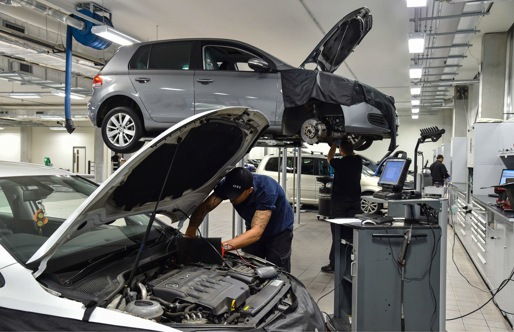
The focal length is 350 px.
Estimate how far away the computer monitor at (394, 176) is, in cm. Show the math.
Endpoints: (406, 157), (396, 190)
True span ≈ 32.5 cm
Span in the image = √((406 − 396)² + (190 − 157)²) = 34 px
Distance from the camera = focal length × true span / span in the image = 350 × 32.5 / 34 = 334.6 cm
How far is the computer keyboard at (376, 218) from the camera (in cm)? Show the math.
Endpoints: (355, 214), (392, 222)
True span ≈ 33.6 cm
Span in the image = √((392 − 355)² + (222 − 214)²) = 38 px
Distance from the camera = focal length × true span / span in the image = 350 × 33.6 / 38 = 309.5 cm
